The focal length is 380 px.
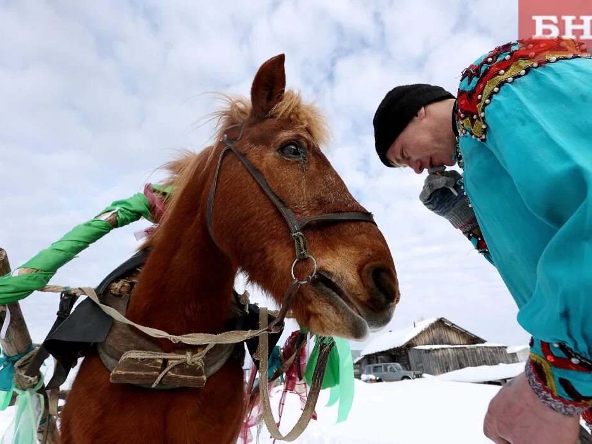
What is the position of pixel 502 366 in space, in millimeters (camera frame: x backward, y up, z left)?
(-19971, -7782, -11070)

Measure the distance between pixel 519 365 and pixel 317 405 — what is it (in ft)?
56.4

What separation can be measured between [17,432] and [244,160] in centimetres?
248

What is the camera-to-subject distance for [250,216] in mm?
1931

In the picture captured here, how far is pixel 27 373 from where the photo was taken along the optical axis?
8.22 feet

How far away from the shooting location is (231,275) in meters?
2.23

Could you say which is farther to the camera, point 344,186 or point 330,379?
point 330,379

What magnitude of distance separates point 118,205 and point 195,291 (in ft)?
4.05

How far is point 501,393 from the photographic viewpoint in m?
0.87

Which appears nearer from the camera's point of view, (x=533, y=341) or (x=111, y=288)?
(x=533, y=341)

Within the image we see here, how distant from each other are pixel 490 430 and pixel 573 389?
0.32 metres

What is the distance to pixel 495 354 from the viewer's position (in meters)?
24.6

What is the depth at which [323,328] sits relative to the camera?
1.67m

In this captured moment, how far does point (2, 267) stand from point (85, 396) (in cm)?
116

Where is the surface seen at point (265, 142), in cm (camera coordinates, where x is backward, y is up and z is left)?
(-207, 43, 16)

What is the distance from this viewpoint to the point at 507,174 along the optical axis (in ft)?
3.14

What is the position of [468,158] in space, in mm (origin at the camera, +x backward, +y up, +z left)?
(-1061, 179, -491)

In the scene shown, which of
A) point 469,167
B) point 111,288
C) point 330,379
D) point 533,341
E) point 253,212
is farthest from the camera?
point 330,379

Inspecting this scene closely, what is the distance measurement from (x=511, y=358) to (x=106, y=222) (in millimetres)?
28586

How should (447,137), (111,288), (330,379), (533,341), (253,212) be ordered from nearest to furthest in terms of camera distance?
(533,341), (447,137), (253,212), (111,288), (330,379)

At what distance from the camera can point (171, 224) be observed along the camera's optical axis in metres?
2.23

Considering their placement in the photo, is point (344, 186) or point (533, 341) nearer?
point (533, 341)

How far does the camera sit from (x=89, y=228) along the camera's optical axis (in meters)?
2.67
